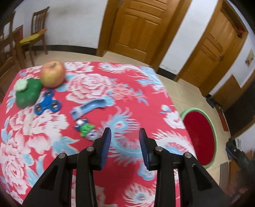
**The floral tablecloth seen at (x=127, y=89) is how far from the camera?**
About 25.9 centimeters from the camera.

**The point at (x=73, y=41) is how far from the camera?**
About 113.5 centimeters from the camera.

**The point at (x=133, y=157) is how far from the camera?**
About 15.9 centimeters from the camera.

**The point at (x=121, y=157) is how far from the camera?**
About 15.4 centimeters from the camera.

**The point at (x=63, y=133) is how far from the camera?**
About 14.9 centimeters from the camera.

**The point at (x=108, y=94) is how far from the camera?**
About 23.2 centimeters from the camera.

